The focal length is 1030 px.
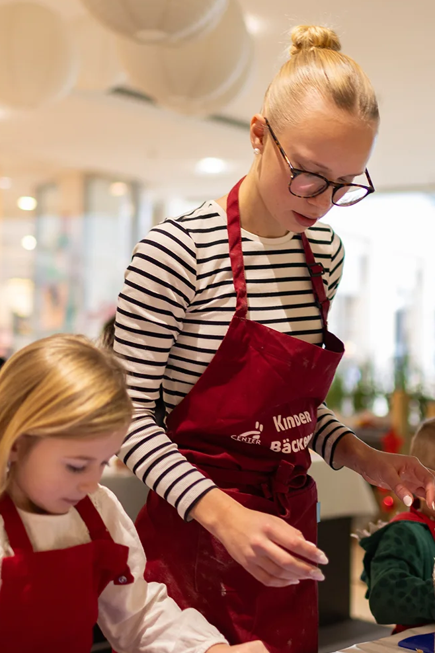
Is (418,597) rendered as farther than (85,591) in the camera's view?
Yes

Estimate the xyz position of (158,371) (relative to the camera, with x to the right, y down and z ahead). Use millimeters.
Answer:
(-82, 63, 1442)

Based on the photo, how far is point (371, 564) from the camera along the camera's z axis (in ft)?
5.95

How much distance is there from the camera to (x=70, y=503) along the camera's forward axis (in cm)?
122

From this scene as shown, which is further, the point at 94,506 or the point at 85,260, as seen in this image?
the point at 85,260

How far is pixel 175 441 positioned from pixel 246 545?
0.90 feet

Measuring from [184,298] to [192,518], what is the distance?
0.99 feet

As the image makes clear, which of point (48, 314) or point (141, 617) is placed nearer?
point (141, 617)

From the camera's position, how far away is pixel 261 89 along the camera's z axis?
21.2ft

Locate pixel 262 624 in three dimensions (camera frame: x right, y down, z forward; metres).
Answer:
(0.07, 0.43, 1.49)

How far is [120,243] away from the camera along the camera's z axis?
381 inches

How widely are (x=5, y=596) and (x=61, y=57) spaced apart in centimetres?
327

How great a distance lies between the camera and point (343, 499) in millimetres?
3797

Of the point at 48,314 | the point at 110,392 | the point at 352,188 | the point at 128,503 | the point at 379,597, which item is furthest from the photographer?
the point at 48,314

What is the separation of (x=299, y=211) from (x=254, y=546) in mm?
463

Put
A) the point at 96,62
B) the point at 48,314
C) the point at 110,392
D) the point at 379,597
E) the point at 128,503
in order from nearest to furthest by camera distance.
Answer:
the point at 110,392 → the point at 379,597 → the point at 128,503 → the point at 96,62 → the point at 48,314

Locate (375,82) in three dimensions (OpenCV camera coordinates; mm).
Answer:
(926, -1430, 6027)

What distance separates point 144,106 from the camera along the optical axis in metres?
6.62

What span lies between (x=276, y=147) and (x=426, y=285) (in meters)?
8.54

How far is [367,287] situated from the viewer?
33.3 feet

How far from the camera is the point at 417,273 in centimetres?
978

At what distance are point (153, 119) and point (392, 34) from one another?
2237 millimetres

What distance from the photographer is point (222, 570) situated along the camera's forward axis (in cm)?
148
